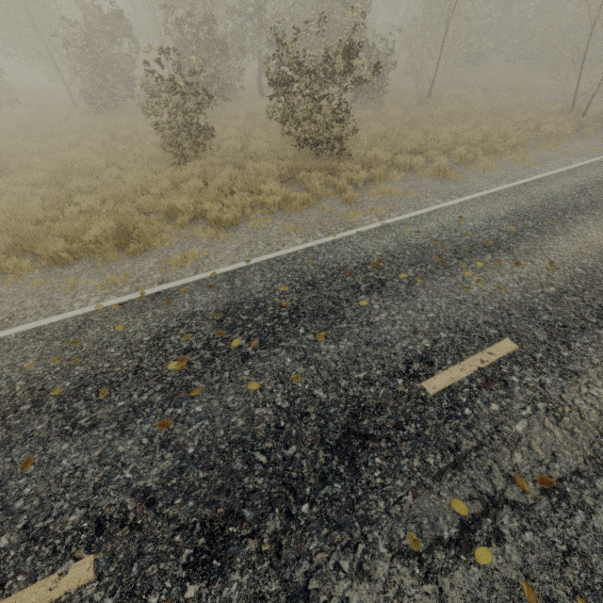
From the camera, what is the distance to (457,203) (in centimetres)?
732

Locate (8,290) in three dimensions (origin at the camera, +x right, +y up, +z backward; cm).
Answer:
(-540, 20, -555)

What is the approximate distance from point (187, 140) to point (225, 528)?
10.1 meters

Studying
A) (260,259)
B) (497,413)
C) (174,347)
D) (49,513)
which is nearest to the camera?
(49,513)

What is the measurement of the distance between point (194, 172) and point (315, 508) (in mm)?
8966

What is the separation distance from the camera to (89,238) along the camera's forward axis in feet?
18.9

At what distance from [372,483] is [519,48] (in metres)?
34.2

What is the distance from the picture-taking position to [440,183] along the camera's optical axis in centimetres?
865

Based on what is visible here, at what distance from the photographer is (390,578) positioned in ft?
7.67

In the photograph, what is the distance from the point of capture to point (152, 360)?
398 cm

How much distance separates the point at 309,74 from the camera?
7816 mm

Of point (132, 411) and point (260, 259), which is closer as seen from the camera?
point (132, 411)

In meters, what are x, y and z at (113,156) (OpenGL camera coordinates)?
(-6.10, 4.69, -9.78)

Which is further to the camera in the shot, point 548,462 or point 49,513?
point 548,462

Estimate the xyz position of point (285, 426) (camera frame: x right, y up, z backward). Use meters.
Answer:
(-0.17, -1.34, -3.23)

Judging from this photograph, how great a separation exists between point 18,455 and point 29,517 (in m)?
0.72

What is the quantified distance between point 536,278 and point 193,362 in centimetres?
549

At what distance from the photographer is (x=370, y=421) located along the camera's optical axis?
10.6 ft

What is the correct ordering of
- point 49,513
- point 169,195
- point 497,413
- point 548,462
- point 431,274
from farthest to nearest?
point 169,195, point 431,274, point 497,413, point 548,462, point 49,513

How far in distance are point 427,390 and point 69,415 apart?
4096 millimetres

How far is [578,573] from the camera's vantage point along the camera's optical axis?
7.68ft

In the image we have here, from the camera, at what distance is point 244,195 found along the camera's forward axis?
786cm

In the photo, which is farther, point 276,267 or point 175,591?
point 276,267
